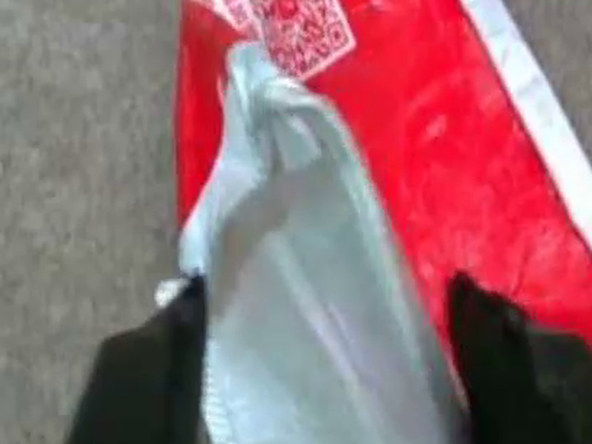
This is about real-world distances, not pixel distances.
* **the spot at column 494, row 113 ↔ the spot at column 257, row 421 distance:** 7 cm.
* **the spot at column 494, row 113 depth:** 16 cm.
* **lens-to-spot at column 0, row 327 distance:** 17 cm.
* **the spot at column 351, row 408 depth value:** 13 cm.
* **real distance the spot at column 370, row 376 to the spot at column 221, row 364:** 3 cm.
